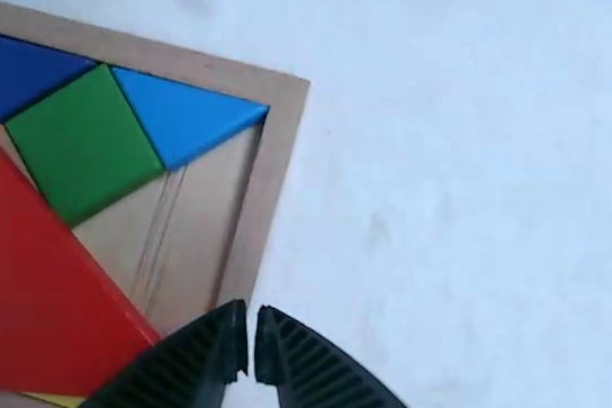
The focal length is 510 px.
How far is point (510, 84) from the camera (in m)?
0.147
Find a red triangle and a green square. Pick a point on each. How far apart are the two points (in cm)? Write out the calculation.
Red triangle: at (53, 328), depth ≈ 15.1 cm
Green square: at (86, 150), depth ≈ 15.1 cm
Offset across the image ≈ 5.4 cm
Depth offset = 15.1 - 15.1 = 0.0 cm
Distance = √(offset across the image² + depth offset²) = √(5.4² + 0.0²) = 5.4 cm
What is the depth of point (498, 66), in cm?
14.8
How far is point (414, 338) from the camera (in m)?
0.150
